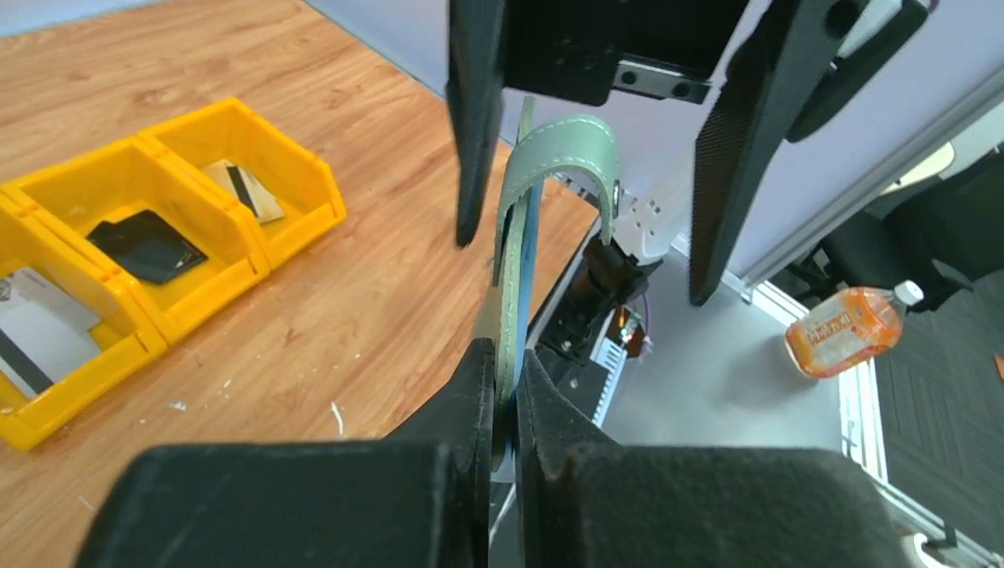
The bottle at column 847, row 331 width in mm? No need to be exact. Leave out the unit.

110

Which is nearer in depth, the card holder at column 512, row 266 or the bottle at column 847, row 331?

card holder

In the actual world, the bottle at column 847, row 331 is how far from the card holder at column 512, row 266 in mm? No need to be exact. Leave out the unit.

829

